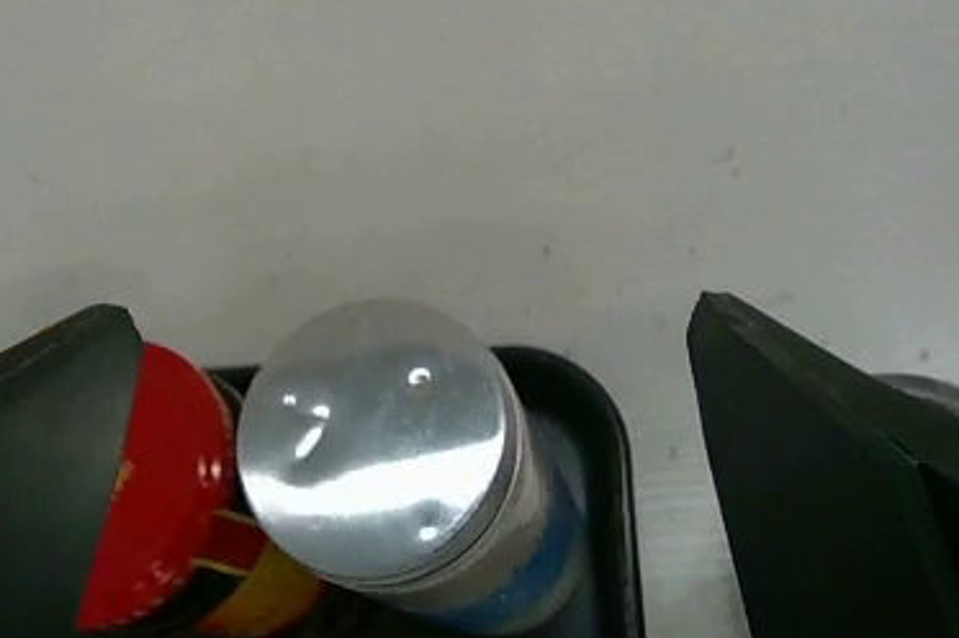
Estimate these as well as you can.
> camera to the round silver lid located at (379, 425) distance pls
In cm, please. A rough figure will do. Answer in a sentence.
The round silver lid located at (379, 425) has a depth from the camera of 20 cm.
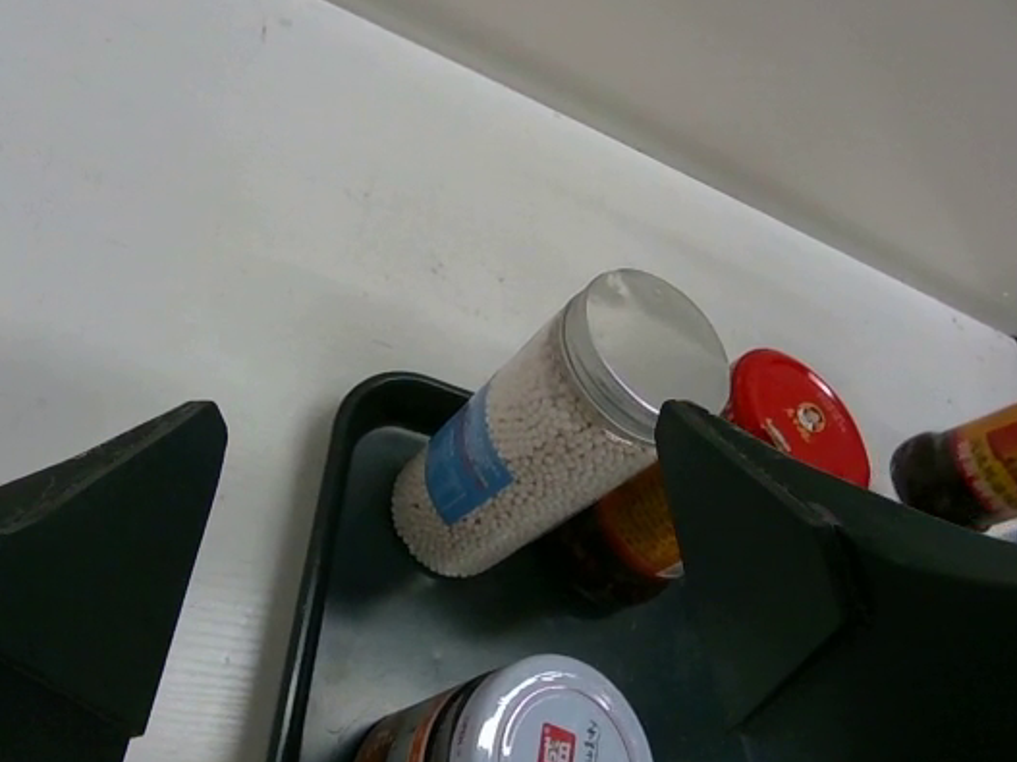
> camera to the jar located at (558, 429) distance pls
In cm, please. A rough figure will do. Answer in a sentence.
The jar located at (558, 429) has a depth from the camera of 24 cm.
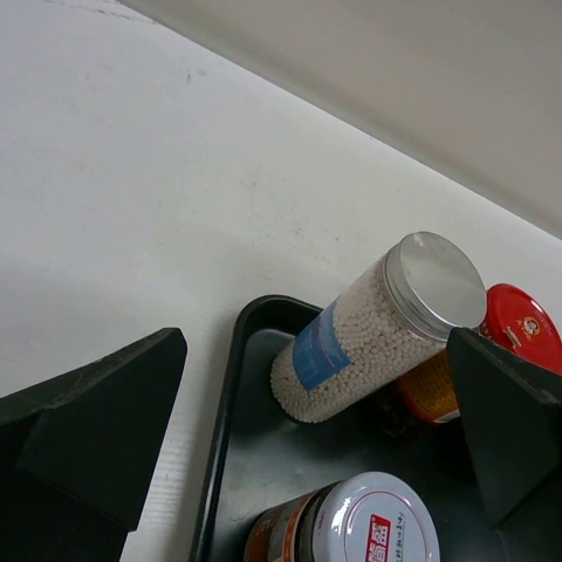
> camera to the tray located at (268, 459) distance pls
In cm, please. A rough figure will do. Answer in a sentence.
The tray located at (268, 459) has a depth from the camera of 29 cm.
